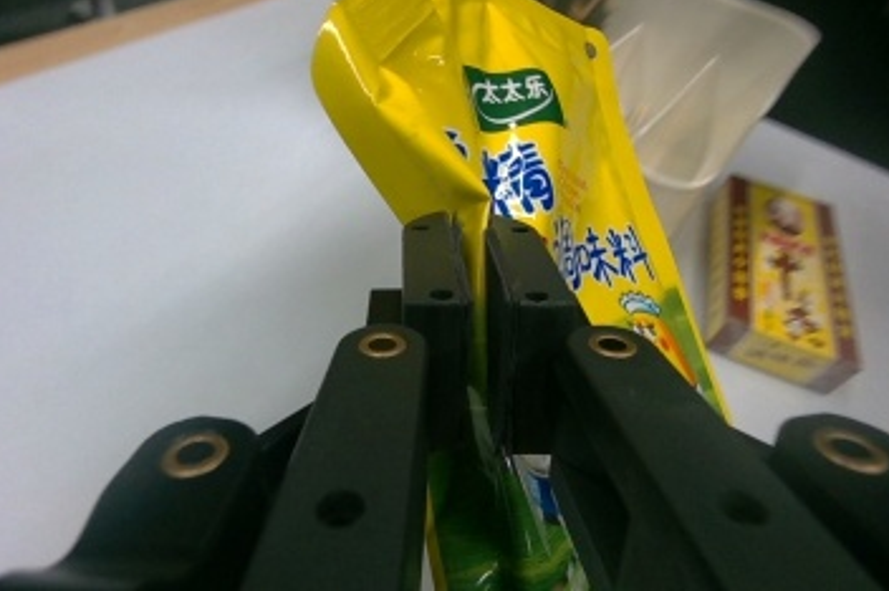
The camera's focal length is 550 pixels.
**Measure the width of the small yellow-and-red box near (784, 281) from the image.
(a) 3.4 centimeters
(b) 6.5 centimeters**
b

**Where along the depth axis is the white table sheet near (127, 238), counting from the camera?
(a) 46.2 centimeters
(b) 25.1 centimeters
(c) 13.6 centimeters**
b

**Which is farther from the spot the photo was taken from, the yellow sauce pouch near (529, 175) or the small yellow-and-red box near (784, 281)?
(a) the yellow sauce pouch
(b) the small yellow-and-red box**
b

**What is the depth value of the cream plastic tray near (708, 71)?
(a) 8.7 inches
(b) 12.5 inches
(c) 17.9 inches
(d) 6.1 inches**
b

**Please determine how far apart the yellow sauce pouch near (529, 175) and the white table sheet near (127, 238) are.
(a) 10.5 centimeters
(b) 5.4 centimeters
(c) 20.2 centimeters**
c

